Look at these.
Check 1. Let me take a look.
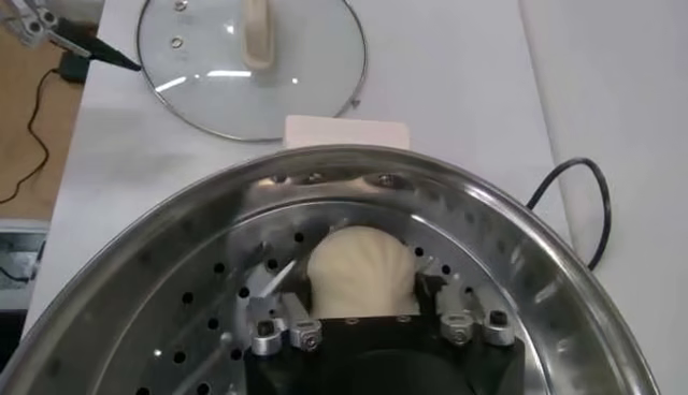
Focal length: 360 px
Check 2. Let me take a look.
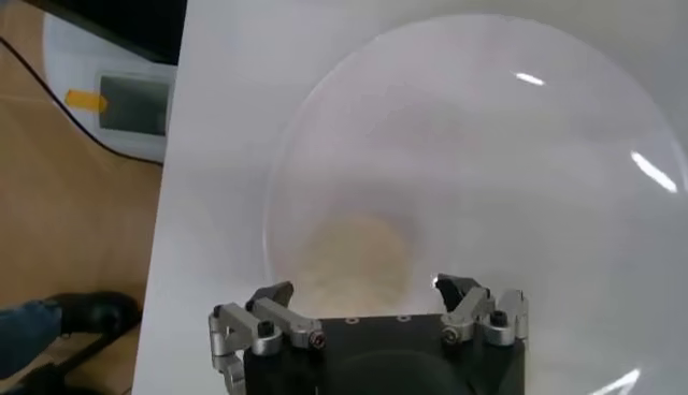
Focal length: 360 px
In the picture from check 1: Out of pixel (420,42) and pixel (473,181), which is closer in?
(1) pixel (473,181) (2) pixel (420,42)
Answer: 1
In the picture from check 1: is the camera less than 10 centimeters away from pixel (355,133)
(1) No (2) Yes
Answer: 1
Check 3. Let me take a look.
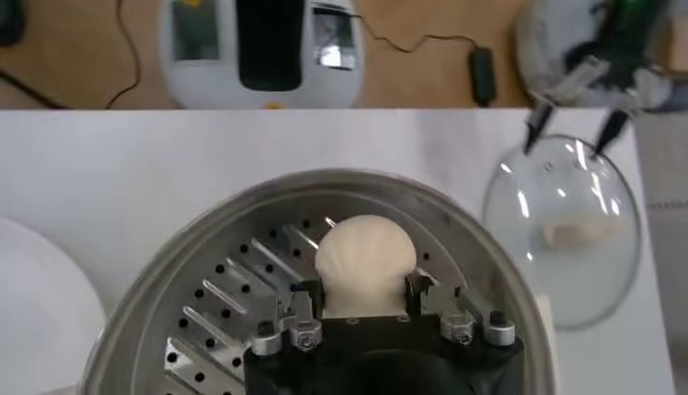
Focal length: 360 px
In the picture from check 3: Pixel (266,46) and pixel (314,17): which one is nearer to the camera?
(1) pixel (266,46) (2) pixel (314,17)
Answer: 1
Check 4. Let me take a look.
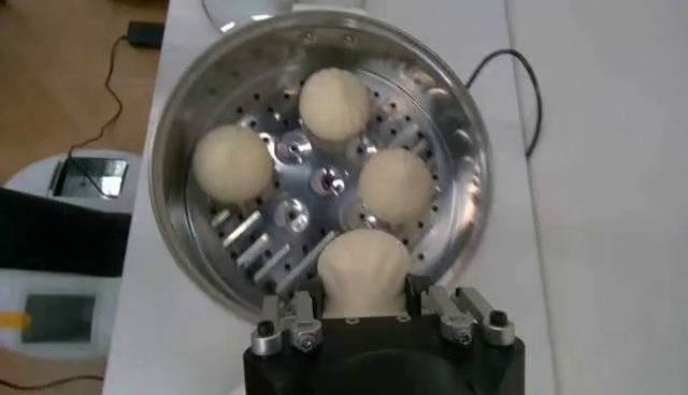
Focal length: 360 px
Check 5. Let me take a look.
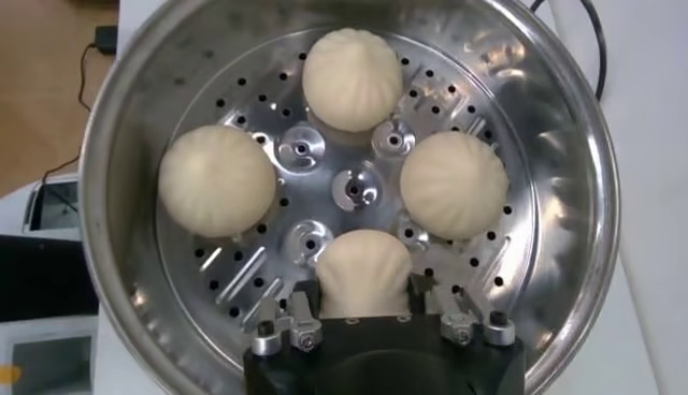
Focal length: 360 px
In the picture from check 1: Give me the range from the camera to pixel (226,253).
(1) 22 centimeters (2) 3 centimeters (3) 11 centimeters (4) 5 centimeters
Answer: 1
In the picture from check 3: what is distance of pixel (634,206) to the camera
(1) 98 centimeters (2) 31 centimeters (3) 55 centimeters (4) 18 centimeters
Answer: 3
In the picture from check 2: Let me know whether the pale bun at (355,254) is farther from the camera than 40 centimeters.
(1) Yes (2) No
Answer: 2
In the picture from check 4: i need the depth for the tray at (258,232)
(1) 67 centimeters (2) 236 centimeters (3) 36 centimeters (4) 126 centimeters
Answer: 3
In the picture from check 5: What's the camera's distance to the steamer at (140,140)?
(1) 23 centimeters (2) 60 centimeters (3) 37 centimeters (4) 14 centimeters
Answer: 1
